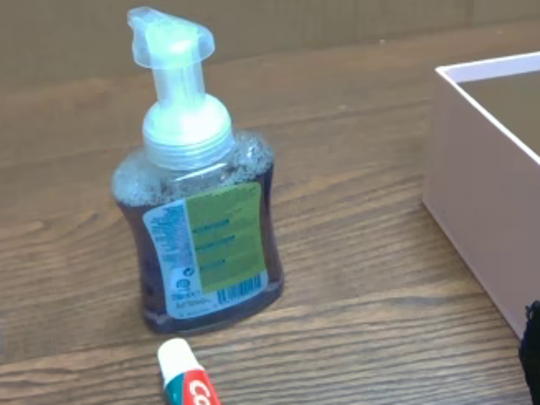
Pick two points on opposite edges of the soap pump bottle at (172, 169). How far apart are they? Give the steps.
True size: about 7.8 cm
Opposite edges: (114, 174), (273, 161)
Apparent size = sqrt((273 - 114)^2 + (174 - 161)^2) = 160 px
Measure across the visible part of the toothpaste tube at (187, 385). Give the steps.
True size: about 1.9 cm
Opposite edges: (168, 394), (207, 377)
Apparent size = sqrt((207 - 168)^2 + (394 - 377)^2) = 43 px
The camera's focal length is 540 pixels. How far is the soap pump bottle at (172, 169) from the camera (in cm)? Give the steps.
Distance from the camera = focal length * true size / apparent size = 540 * 7.8 / 160 = 26.3 cm
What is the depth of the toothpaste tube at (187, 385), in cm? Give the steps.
Distance from the camera = focal length * true size / apparent size = 540 * 1.9 / 43 = 23.9 cm
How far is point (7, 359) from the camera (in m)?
0.29
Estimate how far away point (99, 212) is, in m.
0.40
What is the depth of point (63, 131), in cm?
50.7
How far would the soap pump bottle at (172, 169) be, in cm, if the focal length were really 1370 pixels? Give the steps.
Distance from the camera = focal length * true size / apparent size = 1370 * 7.8 / 160 = 66.8 cm
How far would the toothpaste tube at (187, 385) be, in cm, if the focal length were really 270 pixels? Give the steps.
Distance from the camera = focal length * true size / apparent size = 270 * 1.9 / 43 = 11.9 cm
